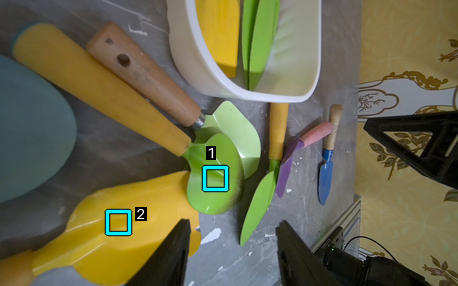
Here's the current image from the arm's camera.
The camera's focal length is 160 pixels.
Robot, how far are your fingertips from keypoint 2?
about 8.6 cm

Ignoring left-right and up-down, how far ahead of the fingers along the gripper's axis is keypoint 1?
about 5.3 cm

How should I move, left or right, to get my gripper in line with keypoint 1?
left

